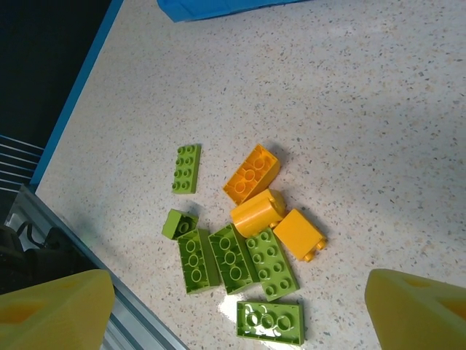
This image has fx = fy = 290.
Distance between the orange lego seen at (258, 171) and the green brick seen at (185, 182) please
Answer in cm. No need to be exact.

about 10 centimetres

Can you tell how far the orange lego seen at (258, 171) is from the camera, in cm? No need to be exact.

about 30 centimetres

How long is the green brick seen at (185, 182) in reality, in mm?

about 64 millimetres

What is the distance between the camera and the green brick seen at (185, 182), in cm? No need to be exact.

about 36 centimetres

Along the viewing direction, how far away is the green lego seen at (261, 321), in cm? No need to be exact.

about 26 centimetres

